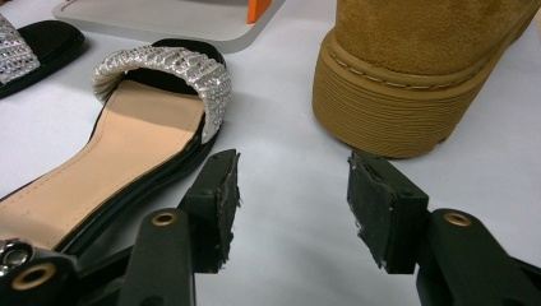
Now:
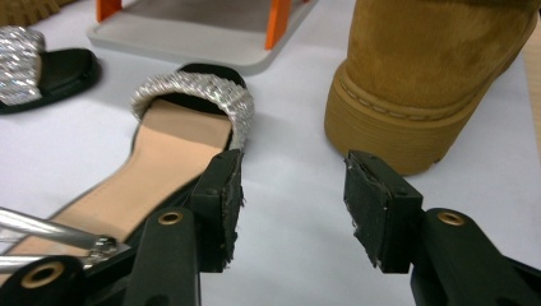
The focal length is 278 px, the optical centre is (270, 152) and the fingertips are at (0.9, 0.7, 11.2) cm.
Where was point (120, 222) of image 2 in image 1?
[59, 221]
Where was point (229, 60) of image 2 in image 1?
[207, 36]
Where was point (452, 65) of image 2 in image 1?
[464, 17]
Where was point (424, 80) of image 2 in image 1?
[428, 38]
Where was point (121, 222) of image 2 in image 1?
[61, 221]
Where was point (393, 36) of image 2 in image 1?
out of view
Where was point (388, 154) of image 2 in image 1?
[385, 133]
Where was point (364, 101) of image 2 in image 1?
[356, 69]
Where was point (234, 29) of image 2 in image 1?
[213, 4]
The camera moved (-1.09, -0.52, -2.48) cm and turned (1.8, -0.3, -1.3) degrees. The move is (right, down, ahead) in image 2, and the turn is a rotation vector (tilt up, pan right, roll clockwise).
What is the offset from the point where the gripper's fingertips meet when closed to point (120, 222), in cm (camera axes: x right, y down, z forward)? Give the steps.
Match in image 1: (59, 221)
Lens distortion: small
Without the rotation = (59, 221) rotated by (-1.8, 0.3, 1.3) degrees = (58, 225)
Disparity in x = 58 − 120 = -62 px
Pixels from centre = 58 − 270 = -212 px
Depth = (focal length × move right − pixels from centre × move ahead) / disparity = (278 × (-1.09) − (-212) × (-2.48)) / (-62) = (-303.02 − 525.76) / (-62) = -828.78 / (-62) = 13.4 cm
Right of the camera = (x − centre x) × depth / focal length = (120 − 270) × 13.4 / 278 = -7.2 cm
Down from the camera = (y − centre y) × depth / focal length = (222 − 152) × 13.4 / 278 = 3.4 cm
From the fingertips = (right, down, depth) − fingertips = (-7.2, 3.4, 13.4) − (0.9, 0.7, 11.2) = (-8.1, 2.7, 2.2) cm
Would closing now pinch that exact spot? no
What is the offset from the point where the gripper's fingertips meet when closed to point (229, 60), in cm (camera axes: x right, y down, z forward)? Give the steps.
Match in image 1: (207, 36)
Lens distortion: small
Without the rotation = (207, 36) rotated by (-1.8, 0.3, 1.3) degrees = (212, 45)
Disparity in x = 212 − 229 = -17 px
Pixels from centre = 212 − 270 = -58 px
Depth = (focal length × move right − pixels from centre × move ahead) / disparity = (278 × (-1.09) − (-58) × (-2.48)) / (-17) = (-303.02 − 143.84) / (-17) = -446.86 / (-17) = 26.3 cm
Right of the camera = (x − centre x) × depth / focal length = (229 − 270) × 26.3 / 278 = -3.9 cm
Down from the camera = (y − centre y) × depth / focal length = (60 − 152) × 26.3 / 278 = -8.7 cm
From the fingertips = (right, down, depth) − fingertips = (-3.9, -8.7, 26.3) − (0.9, 0.7, 11.2) = (-4.8, -9.4, 15.1) cm
Would closing now pinch that exact spot? no
